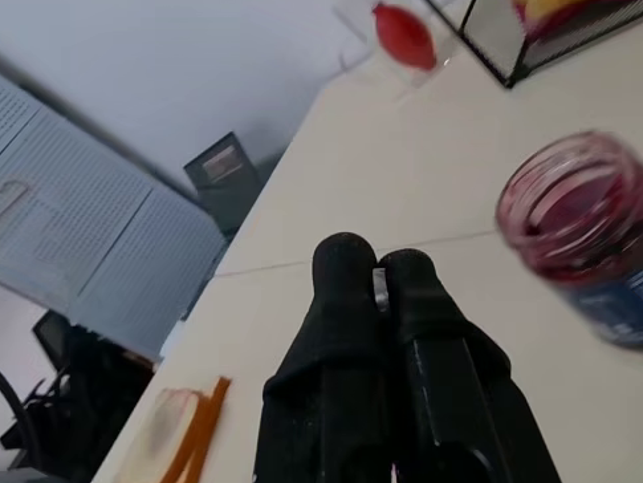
Operator: For the spot at x=32, y=136 and the spot at x=211, y=150, which is farther from the camera?
Robot: the spot at x=32, y=136
Operator: How far does the spot at x=23, y=220 sit from the spot at x=610, y=256 in cm? Roughly is fine. Don't use digits.
Robot: one hundred sixty centimetres
Operator: Nearer to camera: the spot at x=467, y=380, or the spot at x=610, y=256?
Robot: the spot at x=467, y=380
Operator: What is the depth value of the spot at x=268, y=211 in cm? Roughly is fine. Don't use digits.
Robot: seventy-five centimetres
Operator: camera to the spot at x=23, y=220 distance pls
(Unit: cm) Roughly is fine. Don't use digits.
Robot: one hundred forty-seven centimetres
Operator: How far is the spot at x=382, y=17 from me, looking through this camera in cm? Roughly is fine. Don't use digits.
Robot: fifty-five centimetres
Operator: Please give distance of the spot at x=268, y=211 from the spot at x=467, y=380. (Unit: cm) Roughly is fine. Don't use digits.
Robot: sixty-nine centimetres
